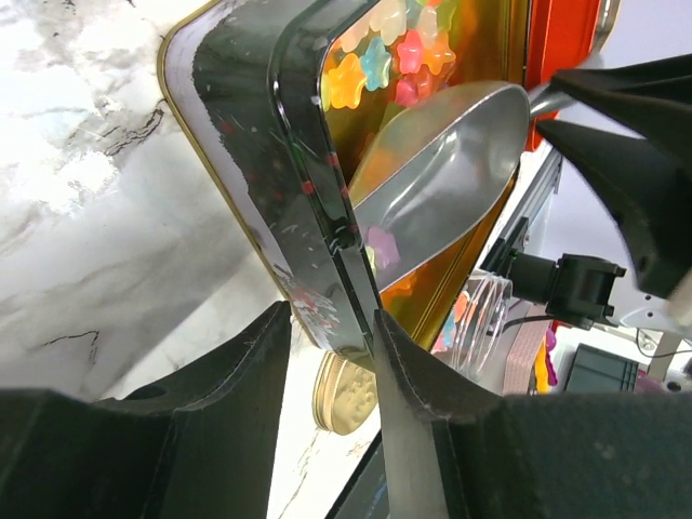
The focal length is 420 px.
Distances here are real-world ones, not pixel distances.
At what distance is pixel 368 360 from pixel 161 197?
0.109 m

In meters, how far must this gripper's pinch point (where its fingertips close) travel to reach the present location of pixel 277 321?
0.027

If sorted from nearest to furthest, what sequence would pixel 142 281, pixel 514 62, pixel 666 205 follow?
pixel 142 281
pixel 666 205
pixel 514 62

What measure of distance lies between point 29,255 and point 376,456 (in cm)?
32.8

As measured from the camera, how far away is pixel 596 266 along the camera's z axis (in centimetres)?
50.9

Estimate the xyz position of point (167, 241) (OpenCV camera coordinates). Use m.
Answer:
(-0.058, -0.007, 0.134)

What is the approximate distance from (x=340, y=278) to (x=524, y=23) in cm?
17.7

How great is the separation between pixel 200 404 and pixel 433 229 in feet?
0.579

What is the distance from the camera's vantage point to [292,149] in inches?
4.21

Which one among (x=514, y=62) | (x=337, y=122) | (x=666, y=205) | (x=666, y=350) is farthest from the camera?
(x=666, y=350)

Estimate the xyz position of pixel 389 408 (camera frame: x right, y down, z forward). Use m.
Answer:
(0.009, 0.031, 0.091)

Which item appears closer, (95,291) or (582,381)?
(95,291)

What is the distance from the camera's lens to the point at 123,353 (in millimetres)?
132

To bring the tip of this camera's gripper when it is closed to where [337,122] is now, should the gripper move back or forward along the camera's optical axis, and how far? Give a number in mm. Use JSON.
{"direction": "forward", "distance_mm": 24}

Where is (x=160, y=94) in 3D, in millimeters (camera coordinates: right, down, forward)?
(-53, -48, 119)

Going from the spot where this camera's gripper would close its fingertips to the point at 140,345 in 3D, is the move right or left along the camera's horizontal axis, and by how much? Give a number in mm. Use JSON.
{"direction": "left", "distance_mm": 61}

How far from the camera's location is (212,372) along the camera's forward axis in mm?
88

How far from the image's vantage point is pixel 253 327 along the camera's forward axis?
4.74 inches

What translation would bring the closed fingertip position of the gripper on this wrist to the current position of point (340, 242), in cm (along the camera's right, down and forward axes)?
(0.4, -2.5, -1.8)

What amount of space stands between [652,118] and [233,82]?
17.6 cm

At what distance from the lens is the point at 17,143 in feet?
0.311

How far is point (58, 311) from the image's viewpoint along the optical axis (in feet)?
0.368

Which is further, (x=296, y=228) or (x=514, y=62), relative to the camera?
(x=514, y=62)

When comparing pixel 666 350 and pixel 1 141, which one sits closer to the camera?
pixel 1 141

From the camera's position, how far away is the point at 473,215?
0.757 ft

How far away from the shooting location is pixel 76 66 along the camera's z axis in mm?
100

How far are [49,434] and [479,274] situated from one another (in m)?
0.304
